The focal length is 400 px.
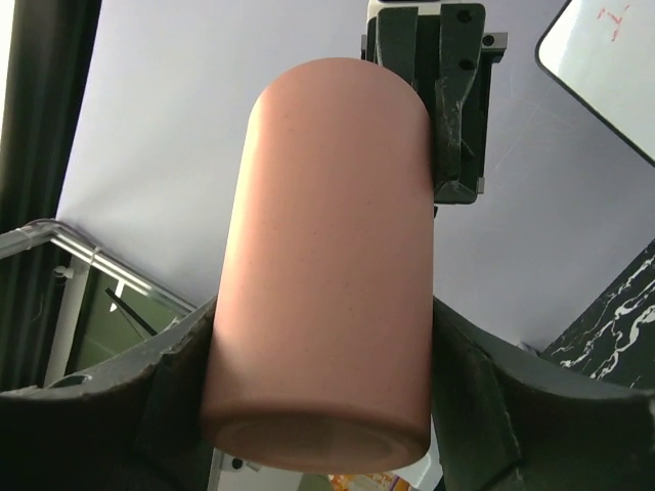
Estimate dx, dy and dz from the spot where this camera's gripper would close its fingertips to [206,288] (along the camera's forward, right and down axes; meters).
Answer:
(0.687, -0.260, 0.062)

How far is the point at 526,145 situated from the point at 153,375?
0.629 meters

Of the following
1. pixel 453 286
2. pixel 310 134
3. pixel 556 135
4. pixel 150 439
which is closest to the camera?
pixel 150 439

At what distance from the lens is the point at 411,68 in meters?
0.190

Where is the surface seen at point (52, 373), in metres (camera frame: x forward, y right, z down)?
(3.297, -2.321, 1.033)

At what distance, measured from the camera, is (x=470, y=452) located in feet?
0.285

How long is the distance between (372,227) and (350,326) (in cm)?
2.9

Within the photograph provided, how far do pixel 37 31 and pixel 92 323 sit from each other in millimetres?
2154

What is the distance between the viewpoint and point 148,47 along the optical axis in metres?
0.676

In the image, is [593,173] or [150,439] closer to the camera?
[150,439]

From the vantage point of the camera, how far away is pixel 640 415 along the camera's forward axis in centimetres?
4.3

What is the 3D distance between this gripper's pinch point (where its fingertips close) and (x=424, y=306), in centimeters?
4.8

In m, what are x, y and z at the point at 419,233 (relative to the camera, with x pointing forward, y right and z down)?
(0.120, 0.026, -0.005)

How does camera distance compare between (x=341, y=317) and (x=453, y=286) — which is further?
(x=453, y=286)

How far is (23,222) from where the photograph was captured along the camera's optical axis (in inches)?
91.11

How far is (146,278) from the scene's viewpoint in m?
0.845

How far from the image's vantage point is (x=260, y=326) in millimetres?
94

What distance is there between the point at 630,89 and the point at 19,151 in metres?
2.567

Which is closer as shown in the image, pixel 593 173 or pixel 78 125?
pixel 593 173

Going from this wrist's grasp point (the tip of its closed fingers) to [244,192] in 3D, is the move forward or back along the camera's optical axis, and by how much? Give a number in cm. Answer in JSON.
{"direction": "back", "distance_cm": 2.0}

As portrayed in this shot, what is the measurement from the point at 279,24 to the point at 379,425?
2.150 ft

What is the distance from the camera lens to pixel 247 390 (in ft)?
0.289

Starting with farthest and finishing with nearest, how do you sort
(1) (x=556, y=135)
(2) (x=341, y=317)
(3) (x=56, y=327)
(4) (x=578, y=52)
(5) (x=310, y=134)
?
1. (3) (x=56, y=327)
2. (1) (x=556, y=135)
3. (4) (x=578, y=52)
4. (5) (x=310, y=134)
5. (2) (x=341, y=317)

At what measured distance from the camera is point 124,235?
0.840 meters

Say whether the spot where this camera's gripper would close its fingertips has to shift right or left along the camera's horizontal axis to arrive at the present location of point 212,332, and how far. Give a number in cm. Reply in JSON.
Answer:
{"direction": "left", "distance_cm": 3.0}

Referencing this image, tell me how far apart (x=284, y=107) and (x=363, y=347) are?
87mm

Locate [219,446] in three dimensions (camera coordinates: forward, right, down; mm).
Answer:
(104, -29, 51)
